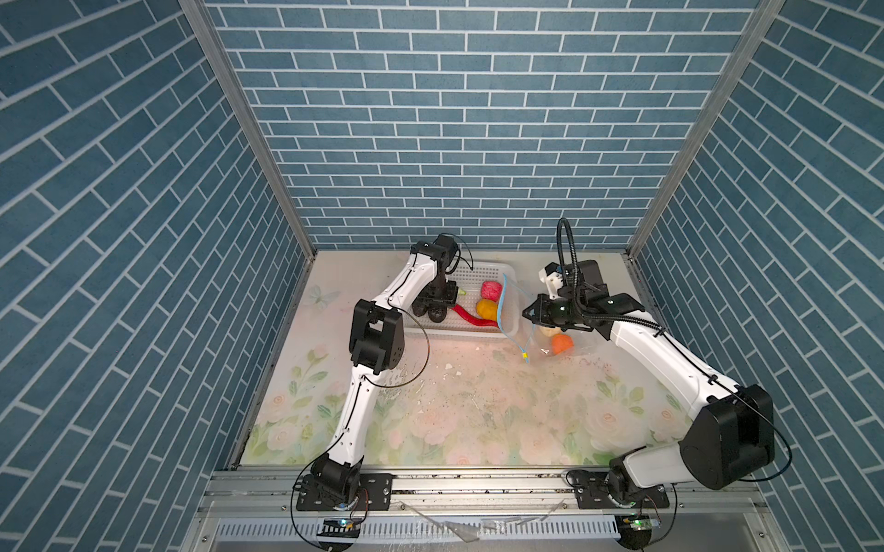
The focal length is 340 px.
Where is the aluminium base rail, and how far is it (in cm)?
(241, 510), 73.6 cm
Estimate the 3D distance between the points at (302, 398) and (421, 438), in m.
0.34
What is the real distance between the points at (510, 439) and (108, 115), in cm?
99.0
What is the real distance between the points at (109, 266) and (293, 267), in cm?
63.0
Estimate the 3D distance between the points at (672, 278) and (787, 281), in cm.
37.5
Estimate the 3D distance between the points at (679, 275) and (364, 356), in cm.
93.1
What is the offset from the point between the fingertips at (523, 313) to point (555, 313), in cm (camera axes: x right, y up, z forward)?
4.7, 1.1, -11.4
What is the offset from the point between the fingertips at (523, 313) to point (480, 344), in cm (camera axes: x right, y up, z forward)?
-9.6, -10.7, 15.6
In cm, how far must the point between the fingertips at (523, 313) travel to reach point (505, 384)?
21.8
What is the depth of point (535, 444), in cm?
82.4
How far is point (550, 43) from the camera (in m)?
0.77
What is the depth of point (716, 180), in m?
0.88
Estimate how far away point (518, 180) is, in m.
1.04
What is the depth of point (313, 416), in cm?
86.2
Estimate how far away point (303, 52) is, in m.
0.79
